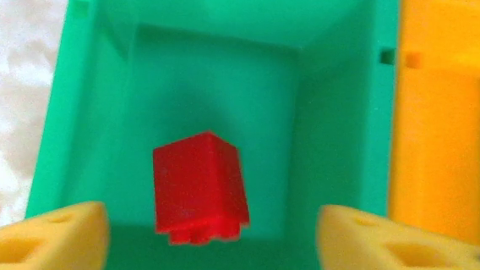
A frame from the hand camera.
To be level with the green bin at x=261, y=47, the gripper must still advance 12.1 cm.
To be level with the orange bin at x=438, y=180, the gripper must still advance 8.8 cm.
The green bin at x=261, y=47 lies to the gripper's right.
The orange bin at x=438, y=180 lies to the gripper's right.
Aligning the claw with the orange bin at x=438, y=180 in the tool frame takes 13.6 cm to the right and 5.9 cm down.
